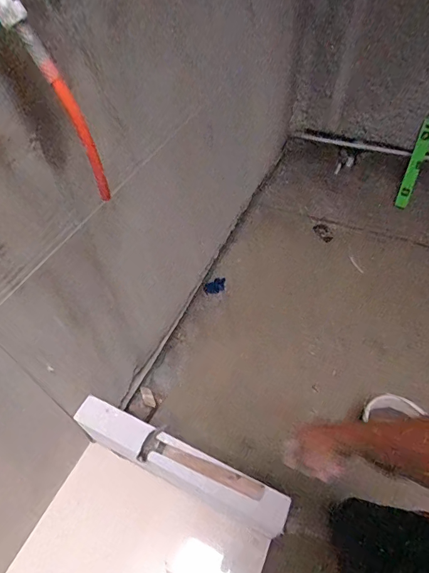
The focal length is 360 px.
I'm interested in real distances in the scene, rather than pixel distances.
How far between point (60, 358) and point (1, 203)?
1.409 feet

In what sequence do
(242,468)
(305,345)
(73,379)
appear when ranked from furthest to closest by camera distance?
(305,345) > (242,468) > (73,379)

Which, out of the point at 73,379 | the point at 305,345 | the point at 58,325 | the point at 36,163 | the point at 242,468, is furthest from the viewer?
the point at 305,345

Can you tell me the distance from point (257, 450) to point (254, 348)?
1.314ft

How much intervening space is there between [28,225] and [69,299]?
24.4cm

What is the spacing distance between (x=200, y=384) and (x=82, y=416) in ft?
1.949

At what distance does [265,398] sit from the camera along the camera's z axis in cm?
150.8

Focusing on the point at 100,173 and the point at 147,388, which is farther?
the point at 147,388

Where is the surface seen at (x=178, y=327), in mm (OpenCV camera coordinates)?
(-158, 180, 1582)

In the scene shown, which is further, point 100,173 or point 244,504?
point 244,504

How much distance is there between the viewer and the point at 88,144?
52.0cm

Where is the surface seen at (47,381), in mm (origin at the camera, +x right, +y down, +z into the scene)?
(-396, 224, 856)

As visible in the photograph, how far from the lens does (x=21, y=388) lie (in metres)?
0.779

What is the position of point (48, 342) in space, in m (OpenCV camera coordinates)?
(-0.380, 0.127, 0.827)

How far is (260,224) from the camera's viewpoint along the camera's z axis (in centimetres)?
191.1

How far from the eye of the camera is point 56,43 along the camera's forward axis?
0.653m

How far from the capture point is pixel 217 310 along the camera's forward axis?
1610mm

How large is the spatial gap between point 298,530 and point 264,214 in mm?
1399

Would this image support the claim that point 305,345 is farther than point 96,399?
Yes

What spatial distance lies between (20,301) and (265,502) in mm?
712

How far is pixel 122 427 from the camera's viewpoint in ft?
3.330

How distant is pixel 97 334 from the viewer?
1.003 m

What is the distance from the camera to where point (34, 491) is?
38.17 inches
